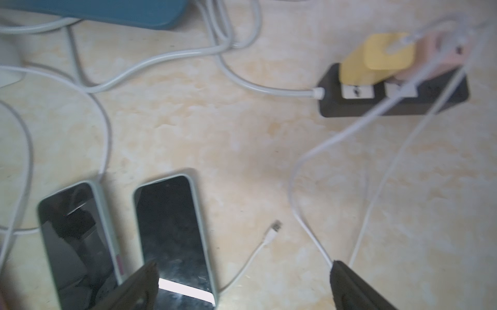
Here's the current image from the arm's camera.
Query: Depth of the loose plug at (276, 225) from the viewer?
Result: Roughly 20.5 cm from the viewpoint.
Query: I need to line up with the loose plug at (276, 225). How far sideways?
Result: Should be 3.0 cm to the right.
